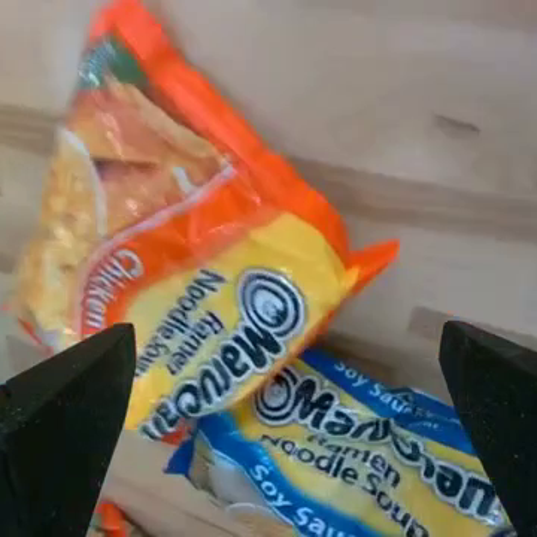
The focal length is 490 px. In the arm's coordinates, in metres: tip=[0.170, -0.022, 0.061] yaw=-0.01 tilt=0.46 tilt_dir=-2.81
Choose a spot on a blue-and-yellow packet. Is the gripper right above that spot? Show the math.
Blue-and-yellow packet: at (369, 439)
Spot straight below the gripper: (342, 280)
Gap right in the picture: about 0.014 m
Gap up in the picture: about -0.066 m
Picture right, in the arm's axes = (cos(yaw), sin(yaw)) = (cos(-0.01), sin(-0.01)) = (1.000, -0.010)
Picture up, in the arm's axes = (-sin(yaw), cos(yaw)) = (0.010, 1.000)
Move = gap right * picture right + gap up * picture up = 0.014 * (1.000, -0.010) + (-0.066) * (0.010, 1.000) = (0.013, -0.066) m
Goal = tip + move = (0.170, -0.022) + (0.013, -0.066) = (0.183, -0.088) m
Distance to move = sqrt(0.013^2 + (-0.066)^2) = 0.067 m
Lined up (within 0.02 m)? 0.067 >= 0.02, so no
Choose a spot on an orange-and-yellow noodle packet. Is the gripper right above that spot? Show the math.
Orange-and-yellow noodle packet: at (190, 305)
Spot straight below the gripper: (342, 280)
Gap right in the picture: about -0.044 m
Gap up in the picture: about -0.014 m
Picture right, in the arm's axes = (cos(yaw), sin(yaw)) = (cos(-0.01), sin(-0.01)) = (1.000, -0.010)
Picture up, in the arm's axes = (-sin(yaw), cos(yaw)) = (0.010, 1.000)
Move = gap right * picture right + gap up * picture up = -0.044 * (1.000, -0.010) + (-0.014) * (0.010, 1.000) = (-0.044, -0.014) m
Goal = tip + move = (0.170, -0.022) + (-0.044, -0.014) = (0.126, -0.036) m
Distance to move = sqrt((-0.044)^2 + (-0.014)^2) = 0.046 m
Lined up (within 0.02 m)? 0.046 >= 0.02, so no
